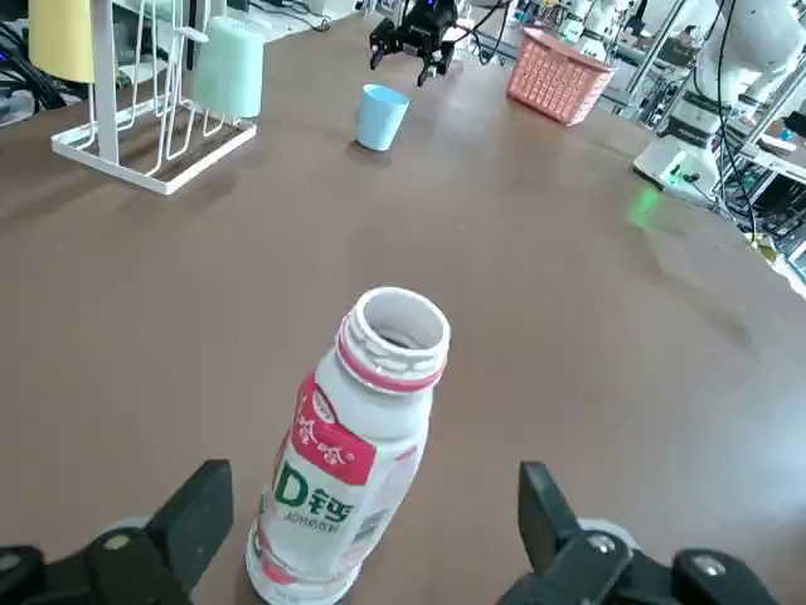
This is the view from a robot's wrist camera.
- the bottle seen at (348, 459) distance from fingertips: 1.1 inches
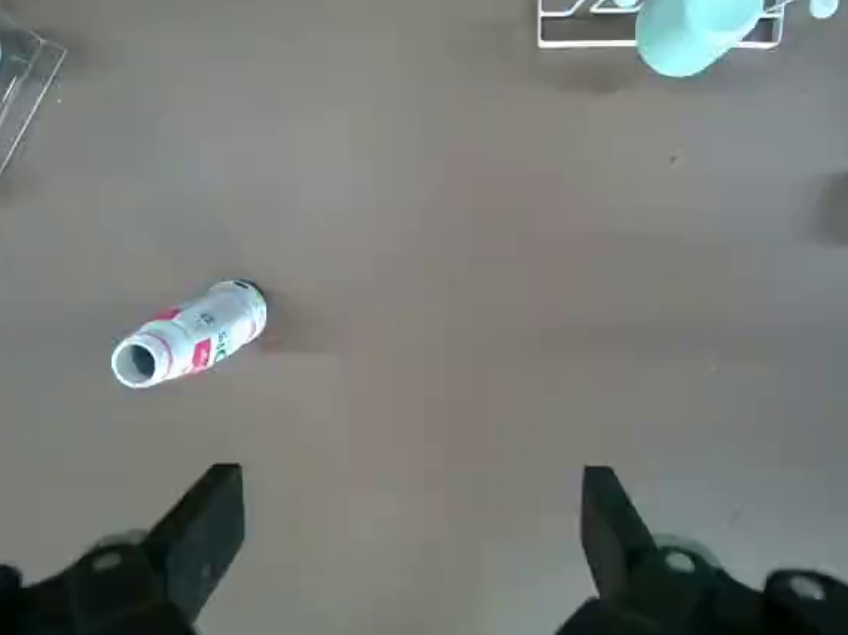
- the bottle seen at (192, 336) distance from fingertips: 13.9 inches
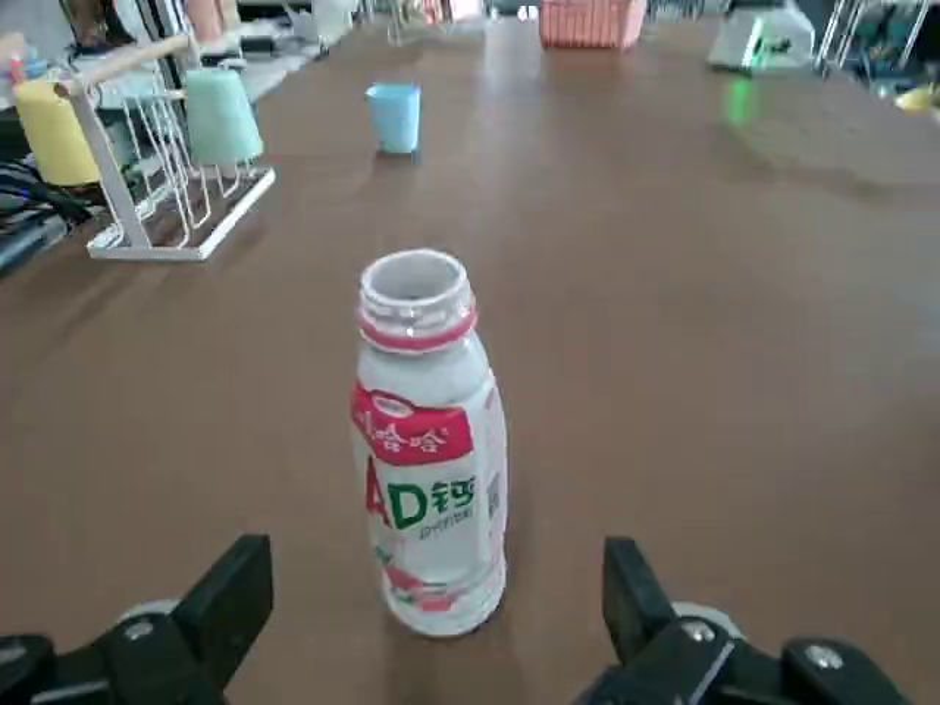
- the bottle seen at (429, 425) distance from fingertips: 2.0 inches
